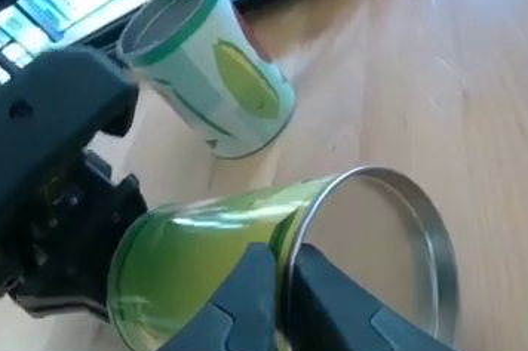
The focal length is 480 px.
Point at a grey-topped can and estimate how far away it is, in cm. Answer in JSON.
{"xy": [189, 45], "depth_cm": 23.0}
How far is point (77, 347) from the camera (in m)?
0.278
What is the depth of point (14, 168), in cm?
10.9
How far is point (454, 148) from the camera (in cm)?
19.9
